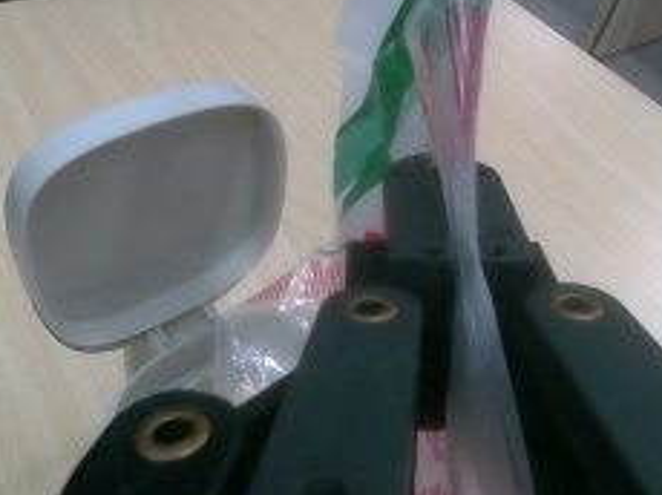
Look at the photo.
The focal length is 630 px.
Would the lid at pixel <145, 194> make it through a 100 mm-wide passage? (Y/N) Y
